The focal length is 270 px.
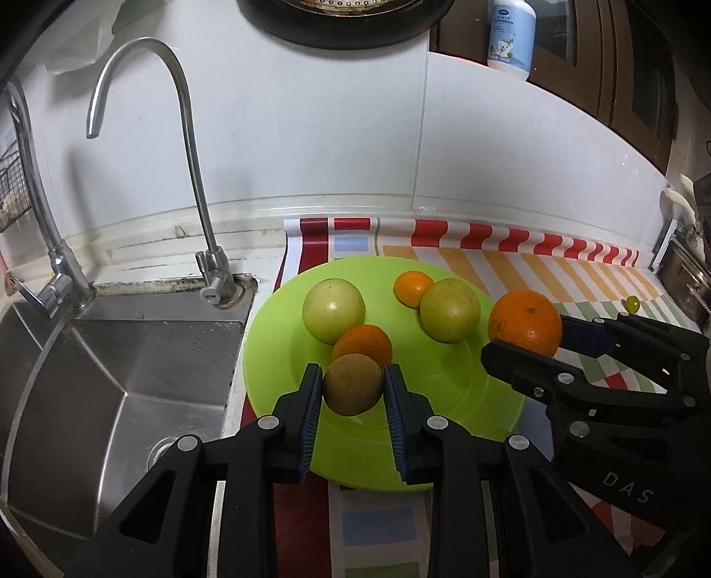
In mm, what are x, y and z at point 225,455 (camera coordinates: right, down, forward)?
(-38, 46, 66)

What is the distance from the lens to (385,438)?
0.155 metres

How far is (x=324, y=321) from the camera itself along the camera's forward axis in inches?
7.67

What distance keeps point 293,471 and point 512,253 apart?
15.55 inches

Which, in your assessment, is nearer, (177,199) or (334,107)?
(334,107)

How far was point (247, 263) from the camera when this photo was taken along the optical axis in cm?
30.9

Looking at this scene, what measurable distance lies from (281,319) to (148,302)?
208 mm

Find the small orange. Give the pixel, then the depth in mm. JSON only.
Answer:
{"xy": [363, 345], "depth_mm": 171}

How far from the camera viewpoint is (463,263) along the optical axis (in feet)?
1.041

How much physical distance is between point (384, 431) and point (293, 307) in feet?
0.410

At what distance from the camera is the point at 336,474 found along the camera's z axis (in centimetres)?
12.8

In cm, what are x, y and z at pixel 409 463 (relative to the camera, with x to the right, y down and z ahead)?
(1.6, 4.6, 6.7)

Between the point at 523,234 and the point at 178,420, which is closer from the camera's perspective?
the point at 178,420

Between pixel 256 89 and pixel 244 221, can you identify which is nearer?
pixel 256 89

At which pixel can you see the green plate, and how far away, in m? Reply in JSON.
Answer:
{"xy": [448, 381], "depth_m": 0.190}

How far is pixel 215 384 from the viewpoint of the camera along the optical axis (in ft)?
0.671

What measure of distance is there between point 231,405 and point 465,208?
347mm

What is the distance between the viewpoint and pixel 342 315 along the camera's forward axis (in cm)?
19.6

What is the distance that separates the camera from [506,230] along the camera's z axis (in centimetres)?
32.1

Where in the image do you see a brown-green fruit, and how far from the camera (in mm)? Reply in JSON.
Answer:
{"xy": [352, 384], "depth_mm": 110}
